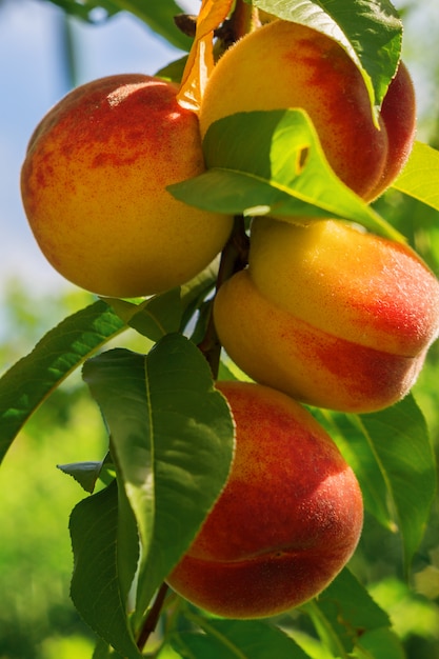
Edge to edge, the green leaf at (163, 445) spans 3.5 cm.
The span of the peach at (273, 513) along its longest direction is 7.2 cm.
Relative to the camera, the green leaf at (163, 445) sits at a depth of 40.9 cm.
